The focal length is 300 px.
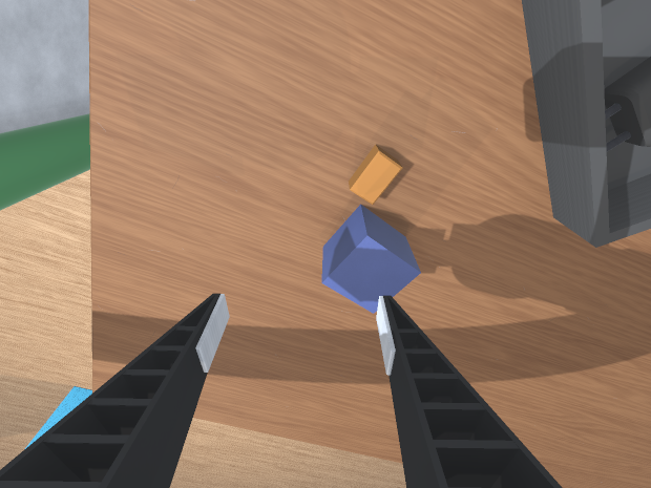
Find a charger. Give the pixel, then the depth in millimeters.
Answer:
(636,105), 149 millimeters

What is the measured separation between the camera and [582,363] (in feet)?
0.96

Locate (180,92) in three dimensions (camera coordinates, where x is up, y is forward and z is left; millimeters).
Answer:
(87, 172, 84)

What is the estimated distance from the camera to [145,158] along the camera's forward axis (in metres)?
0.19

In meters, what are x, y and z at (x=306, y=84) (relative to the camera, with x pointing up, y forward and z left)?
(0.090, 0.169, 0.011)

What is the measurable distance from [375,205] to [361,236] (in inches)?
1.63

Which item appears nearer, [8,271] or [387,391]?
[387,391]

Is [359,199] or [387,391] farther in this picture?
[387,391]

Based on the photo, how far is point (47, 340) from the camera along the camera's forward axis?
4.313ft

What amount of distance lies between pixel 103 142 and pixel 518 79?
0.25 meters

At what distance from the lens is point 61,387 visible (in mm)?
1503

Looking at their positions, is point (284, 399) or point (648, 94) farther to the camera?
point (284, 399)

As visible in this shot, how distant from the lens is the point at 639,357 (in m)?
0.29

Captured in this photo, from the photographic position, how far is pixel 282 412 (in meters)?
0.35

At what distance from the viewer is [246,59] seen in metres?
0.16

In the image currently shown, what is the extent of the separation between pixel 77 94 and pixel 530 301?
2.707 ft

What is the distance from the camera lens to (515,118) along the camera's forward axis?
176 mm

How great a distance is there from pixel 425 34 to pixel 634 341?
332 millimetres

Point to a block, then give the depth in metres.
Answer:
[368,259], 0.178 metres
